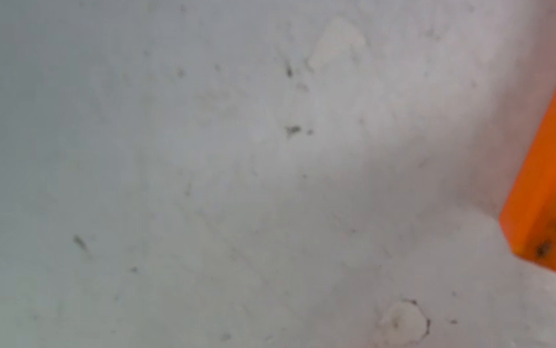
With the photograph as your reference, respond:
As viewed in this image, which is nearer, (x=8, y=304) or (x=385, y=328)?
(x=385, y=328)

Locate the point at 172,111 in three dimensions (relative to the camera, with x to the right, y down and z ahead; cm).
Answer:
(-1.5, -0.9, 7.9)

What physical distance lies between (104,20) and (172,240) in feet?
0.11

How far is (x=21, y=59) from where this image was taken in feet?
0.28

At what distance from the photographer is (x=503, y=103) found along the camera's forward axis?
6.3cm

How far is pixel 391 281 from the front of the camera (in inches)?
2.95

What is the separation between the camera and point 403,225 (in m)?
0.07

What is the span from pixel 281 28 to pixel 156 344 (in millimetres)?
61

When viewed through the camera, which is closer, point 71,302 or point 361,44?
point 361,44

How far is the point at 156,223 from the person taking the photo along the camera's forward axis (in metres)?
0.09

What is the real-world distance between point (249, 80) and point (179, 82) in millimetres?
11

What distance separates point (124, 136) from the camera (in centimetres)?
8.3

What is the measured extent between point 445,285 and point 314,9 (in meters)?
0.05

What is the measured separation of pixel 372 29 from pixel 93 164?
0.05 m

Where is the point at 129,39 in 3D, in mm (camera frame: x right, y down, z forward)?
(-21, -18, 78)

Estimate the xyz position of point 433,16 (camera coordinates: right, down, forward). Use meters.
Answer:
(0.023, -0.021, 0.063)

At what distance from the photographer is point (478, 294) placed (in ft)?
0.23

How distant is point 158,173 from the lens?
8.3 cm

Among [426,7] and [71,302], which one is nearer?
[426,7]

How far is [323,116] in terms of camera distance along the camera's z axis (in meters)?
0.07

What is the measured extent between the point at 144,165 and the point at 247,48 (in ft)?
0.09
